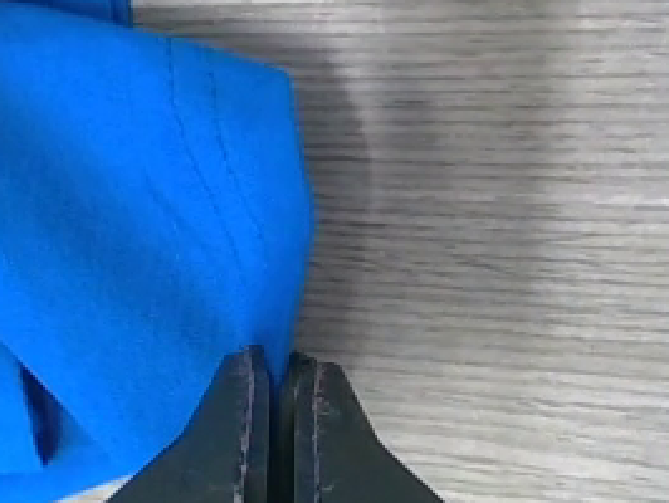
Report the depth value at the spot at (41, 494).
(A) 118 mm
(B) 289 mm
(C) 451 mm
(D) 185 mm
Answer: (D)
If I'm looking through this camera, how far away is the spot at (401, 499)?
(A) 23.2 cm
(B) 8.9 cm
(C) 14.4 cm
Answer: (B)
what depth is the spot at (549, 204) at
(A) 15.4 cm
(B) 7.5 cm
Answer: (A)
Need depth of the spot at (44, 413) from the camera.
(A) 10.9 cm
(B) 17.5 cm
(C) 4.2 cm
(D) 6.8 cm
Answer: (B)
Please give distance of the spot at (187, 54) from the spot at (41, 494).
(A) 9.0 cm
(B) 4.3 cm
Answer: (A)
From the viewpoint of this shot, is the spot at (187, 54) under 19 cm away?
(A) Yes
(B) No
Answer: (A)
